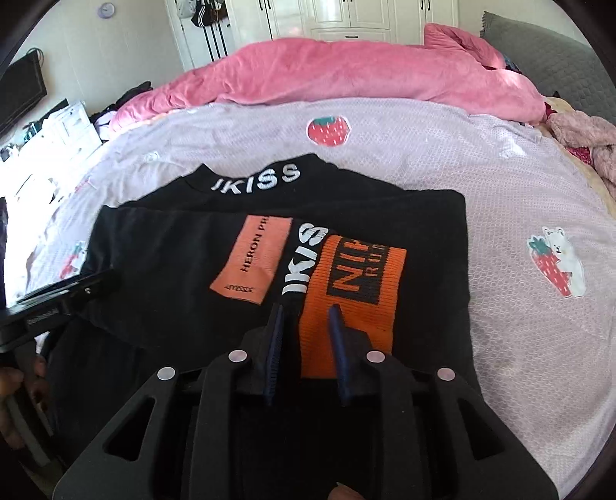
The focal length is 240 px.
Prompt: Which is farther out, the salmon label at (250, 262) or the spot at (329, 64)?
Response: the spot at (329, 64)

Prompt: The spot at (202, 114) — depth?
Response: 41.0 centimetres

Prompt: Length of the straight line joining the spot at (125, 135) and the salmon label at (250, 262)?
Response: 66.8 centimetres

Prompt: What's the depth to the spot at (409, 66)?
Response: 28.2 centimetres

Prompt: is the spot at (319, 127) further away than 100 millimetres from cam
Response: yes

